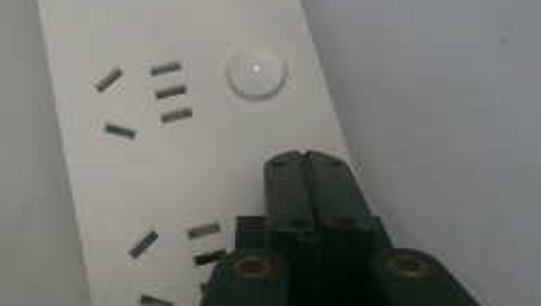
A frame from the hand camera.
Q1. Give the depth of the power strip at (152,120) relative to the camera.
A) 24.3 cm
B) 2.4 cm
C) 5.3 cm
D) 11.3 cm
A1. D

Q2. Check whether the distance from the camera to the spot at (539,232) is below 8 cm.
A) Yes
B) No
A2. B

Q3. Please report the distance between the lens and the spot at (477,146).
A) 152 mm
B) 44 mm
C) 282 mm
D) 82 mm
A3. A

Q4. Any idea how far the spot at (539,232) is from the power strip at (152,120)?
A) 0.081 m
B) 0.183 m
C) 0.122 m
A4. C

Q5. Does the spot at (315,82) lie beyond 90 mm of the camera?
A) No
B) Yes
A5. B

